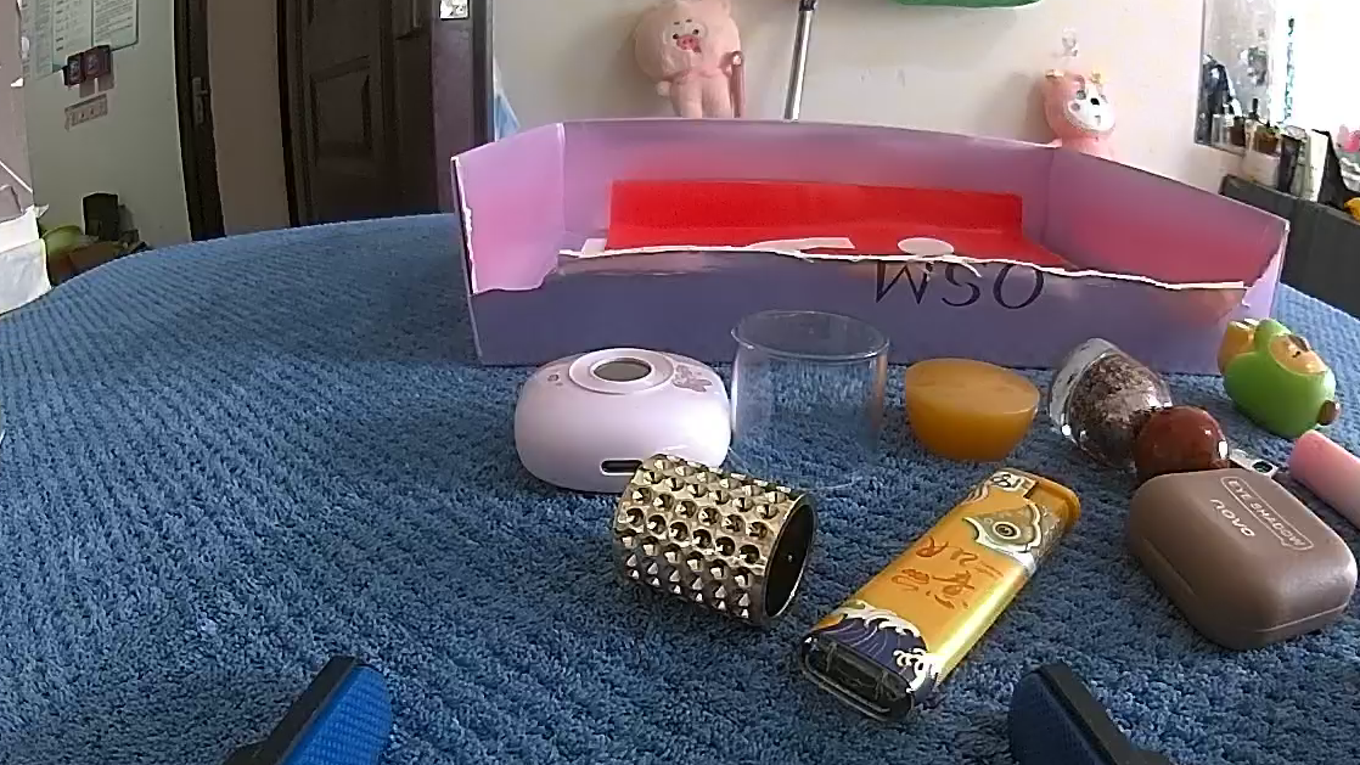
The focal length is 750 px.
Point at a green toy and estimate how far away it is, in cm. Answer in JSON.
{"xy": [1280, 375], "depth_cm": 19.5}
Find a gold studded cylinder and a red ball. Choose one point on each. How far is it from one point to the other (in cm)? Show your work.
Gold studded cylinder: pixel (715, 536), depth ≈ 12.5 cm
Red ball: pixel (1184, 442), depth ≈ 15.9 cm
Gap in the image plane ≈ 12.0 cm
Depth gap = 15.9 − 12.5 = 3.4 cm
Straight-line distance = √(gap in the image plane² + depth gap²) = √(12.0² + 3.4²) = 12.5 cm
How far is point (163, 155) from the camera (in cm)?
301.5
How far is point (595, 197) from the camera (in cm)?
41.7
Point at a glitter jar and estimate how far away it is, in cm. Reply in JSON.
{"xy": [1110, 399], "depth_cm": 17.8}
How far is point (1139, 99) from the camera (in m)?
1.192
